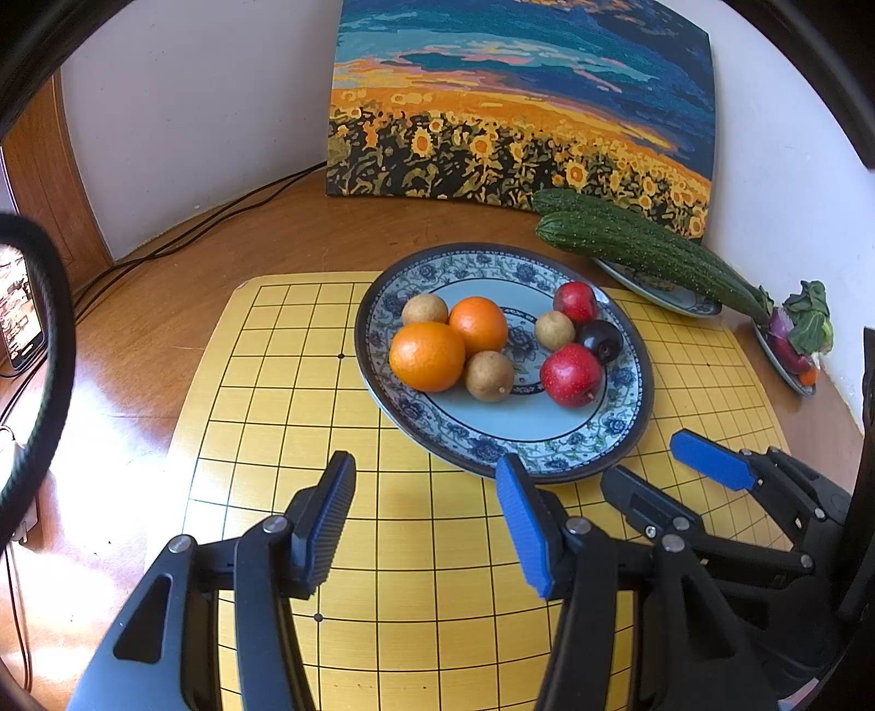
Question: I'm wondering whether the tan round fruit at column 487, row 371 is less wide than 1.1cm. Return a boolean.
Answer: false

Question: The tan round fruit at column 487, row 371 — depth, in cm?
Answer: 14.8cm

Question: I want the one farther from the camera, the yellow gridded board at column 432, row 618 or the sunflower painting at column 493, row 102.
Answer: the sunflower painting

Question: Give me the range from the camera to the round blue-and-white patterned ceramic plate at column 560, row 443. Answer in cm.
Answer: 14.9cm

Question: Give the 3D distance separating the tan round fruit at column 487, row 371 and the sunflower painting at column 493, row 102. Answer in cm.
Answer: 30.6cm

